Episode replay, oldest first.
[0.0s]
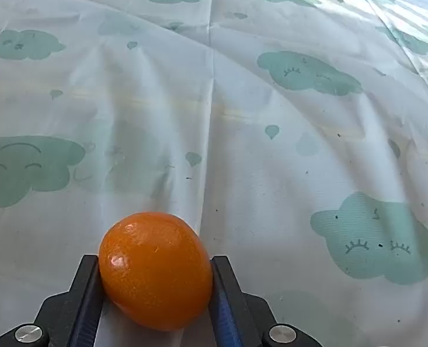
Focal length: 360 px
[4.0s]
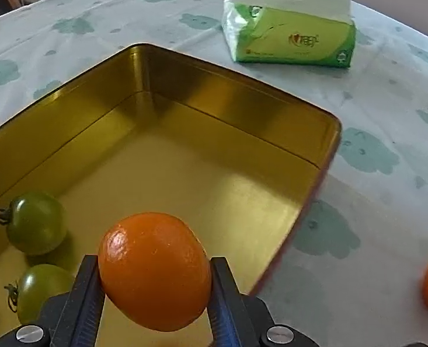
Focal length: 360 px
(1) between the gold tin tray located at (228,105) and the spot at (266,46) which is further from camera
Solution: the spot at (266,46)
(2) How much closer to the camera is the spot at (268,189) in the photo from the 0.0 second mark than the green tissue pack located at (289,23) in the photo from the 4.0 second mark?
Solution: 17.1 centimetres
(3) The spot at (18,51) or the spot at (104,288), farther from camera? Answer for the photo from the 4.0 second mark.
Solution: the spot at (18,51)
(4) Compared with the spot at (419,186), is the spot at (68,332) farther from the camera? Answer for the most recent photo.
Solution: no
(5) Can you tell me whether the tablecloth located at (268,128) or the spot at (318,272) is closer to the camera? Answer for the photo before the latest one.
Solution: the spot at (318,272)
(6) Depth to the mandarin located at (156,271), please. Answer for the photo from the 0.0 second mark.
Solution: about 10.0 centimetres
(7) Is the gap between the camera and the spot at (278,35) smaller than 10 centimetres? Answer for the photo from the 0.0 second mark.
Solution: no
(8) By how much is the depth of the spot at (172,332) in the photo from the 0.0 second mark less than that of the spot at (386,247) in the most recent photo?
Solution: 10.5 centimetres
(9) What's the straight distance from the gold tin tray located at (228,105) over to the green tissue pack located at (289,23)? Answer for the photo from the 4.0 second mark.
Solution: about 13.0 centimetres
